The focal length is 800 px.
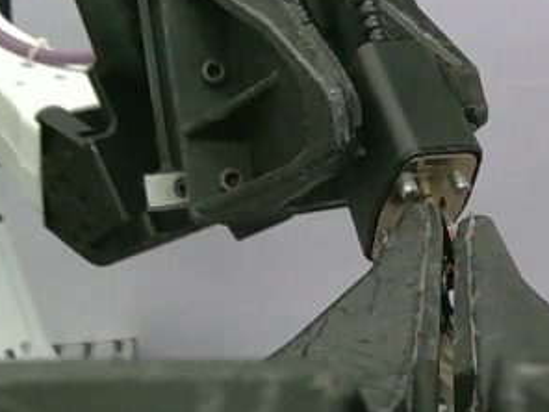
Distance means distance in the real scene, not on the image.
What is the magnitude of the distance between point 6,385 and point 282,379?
0.01m

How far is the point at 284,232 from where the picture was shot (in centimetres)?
90.3

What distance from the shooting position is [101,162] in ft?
1.12

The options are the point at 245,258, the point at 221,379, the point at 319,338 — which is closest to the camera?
the point at 221,379

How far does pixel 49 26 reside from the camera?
769 mm

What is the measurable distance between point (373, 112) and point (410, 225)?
2.9 cm

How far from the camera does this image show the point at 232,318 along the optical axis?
3.092 ft

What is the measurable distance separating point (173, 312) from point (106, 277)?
0.265 feet

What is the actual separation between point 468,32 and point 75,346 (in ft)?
1.75

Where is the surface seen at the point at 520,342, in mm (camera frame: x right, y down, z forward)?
(26, 15, 83)

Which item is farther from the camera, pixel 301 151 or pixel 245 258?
pixel 245 258

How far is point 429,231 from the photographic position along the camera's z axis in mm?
131

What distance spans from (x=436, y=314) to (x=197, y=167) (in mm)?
132

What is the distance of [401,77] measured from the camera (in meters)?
0.15

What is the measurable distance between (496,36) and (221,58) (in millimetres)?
663

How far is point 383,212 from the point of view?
0.15 m

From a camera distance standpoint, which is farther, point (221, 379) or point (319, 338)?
point (319, 338)

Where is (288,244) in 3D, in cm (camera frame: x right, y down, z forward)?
(1.9, 4.1, 90.9)

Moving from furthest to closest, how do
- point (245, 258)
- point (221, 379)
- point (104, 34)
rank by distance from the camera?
1. point (245, 258)
2. point (104, 34)
3. point (221, 379)

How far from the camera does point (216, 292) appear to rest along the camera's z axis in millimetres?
926

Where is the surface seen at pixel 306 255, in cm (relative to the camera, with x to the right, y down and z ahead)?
(4.0, 5.4, 91.8)

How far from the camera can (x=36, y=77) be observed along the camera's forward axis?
42.3 centimetres
